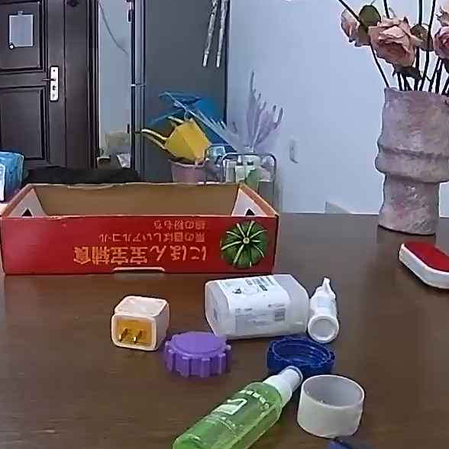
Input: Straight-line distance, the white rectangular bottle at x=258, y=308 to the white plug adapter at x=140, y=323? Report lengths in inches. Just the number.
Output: 4.1
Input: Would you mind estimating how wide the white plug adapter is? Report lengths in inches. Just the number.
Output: 2.0
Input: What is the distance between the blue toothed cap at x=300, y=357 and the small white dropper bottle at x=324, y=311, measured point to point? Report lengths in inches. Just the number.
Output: 3.2
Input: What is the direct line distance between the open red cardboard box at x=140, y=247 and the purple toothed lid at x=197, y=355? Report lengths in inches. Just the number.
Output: 9.7
